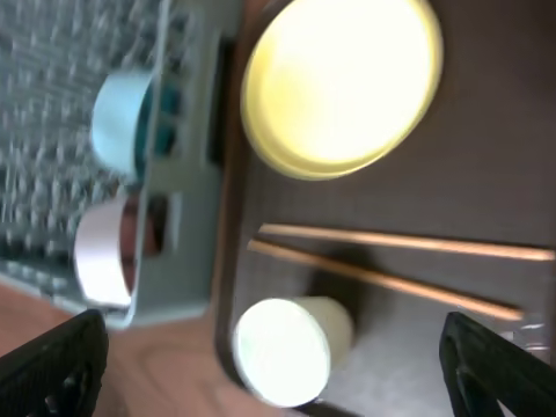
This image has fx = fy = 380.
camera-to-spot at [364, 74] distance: 34.4 cm
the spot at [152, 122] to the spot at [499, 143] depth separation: 5.7 cm
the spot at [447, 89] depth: 31.0 cm
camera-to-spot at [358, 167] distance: 33.1 cm
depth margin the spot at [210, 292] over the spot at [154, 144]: 7.6 cm
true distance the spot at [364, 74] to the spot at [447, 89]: 7.4 cm
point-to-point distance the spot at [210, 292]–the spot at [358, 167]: 21.9 cm
